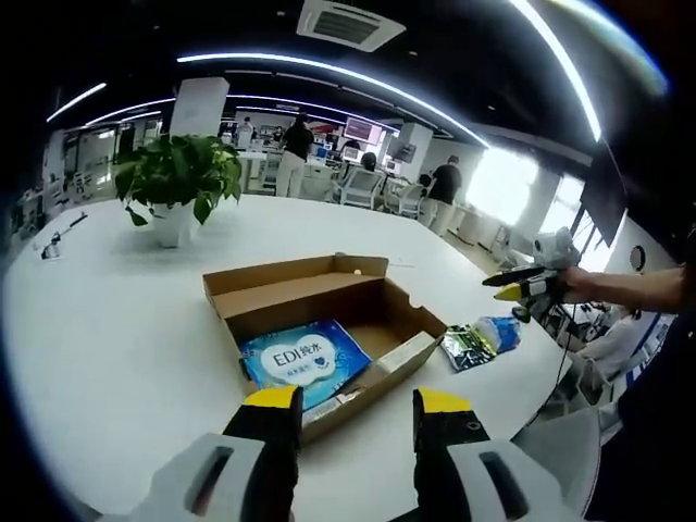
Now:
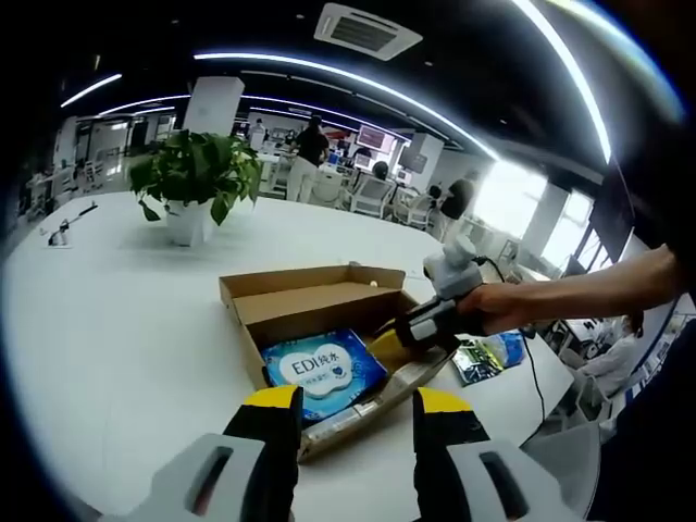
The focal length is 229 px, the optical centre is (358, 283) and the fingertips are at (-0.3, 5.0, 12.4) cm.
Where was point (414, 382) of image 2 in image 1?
[399, 369]
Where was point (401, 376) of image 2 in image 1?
[385, 364]
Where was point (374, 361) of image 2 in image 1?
[358, 350]
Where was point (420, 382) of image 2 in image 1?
[407, 370]
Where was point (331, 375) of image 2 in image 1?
[313, 366]
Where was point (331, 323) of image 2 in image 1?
[313, 314]
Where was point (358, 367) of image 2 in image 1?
[342, 356]
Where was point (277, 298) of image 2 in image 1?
[259, 292]
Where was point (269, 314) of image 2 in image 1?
[248, 308]
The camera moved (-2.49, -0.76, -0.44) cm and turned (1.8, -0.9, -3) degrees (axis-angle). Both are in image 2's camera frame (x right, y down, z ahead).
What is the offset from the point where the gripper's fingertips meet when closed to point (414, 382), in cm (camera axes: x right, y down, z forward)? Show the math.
Match in image 1: (399, 369)
Lens distortion: too large to triangulate
Estimated depth ≈ 28.0 cm
Right of the camera ≈ 7.5 cm
Down from the camera ≈ 13.2 cm
Offset = (right, down, depth) − fingertips = (7.5, 13.2, 28.0) − (-0.3, 5.0, 12.4) = (7.8, 8.2, 15.6) cm
Between the fingers? no
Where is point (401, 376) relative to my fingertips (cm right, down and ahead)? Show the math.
Match in image 1: (385, 364)
Lens distortion: too large to triangulate
Estimated depth ≈ 27.9 cm
Right of the camera ≈ 5.6 cm
Down from the camera ≈ 12.2 cm
Offset = (right, down, depth) − fingertips = (5.6, 12.2, 27.9) − (-0.3, 5.0, 12.4) = (5.9, 7.2, 15.5) cm
Between the fingers? no
